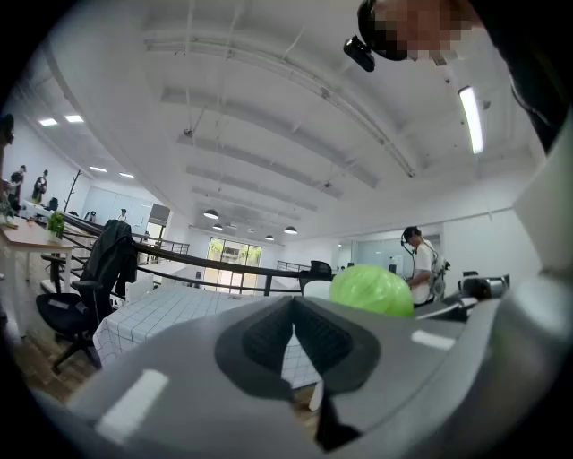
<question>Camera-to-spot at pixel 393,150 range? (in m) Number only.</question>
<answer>2.04</answer>
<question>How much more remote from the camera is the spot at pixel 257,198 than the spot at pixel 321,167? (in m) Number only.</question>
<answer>1.96</answer>
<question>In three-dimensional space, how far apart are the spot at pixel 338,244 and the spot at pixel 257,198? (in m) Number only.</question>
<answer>3.80</answer>
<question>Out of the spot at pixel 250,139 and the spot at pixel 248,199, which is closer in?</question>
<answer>spot at pixel 250,139</answer>
